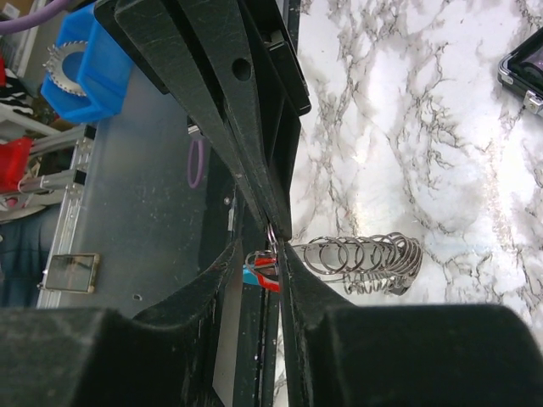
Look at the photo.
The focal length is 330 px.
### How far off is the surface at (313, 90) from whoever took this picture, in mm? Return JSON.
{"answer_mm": 516}

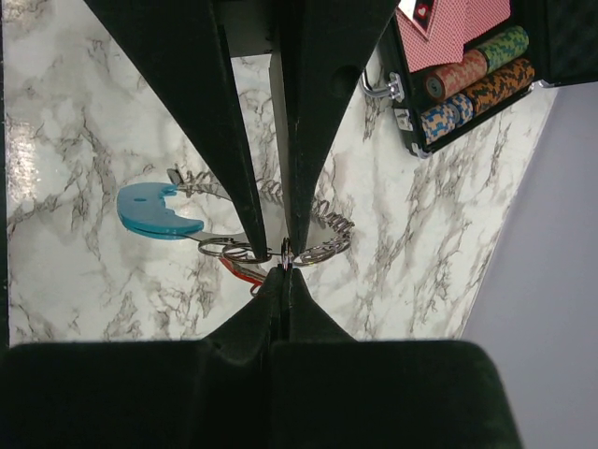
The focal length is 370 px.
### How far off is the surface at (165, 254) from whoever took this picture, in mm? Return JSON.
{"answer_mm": 427}

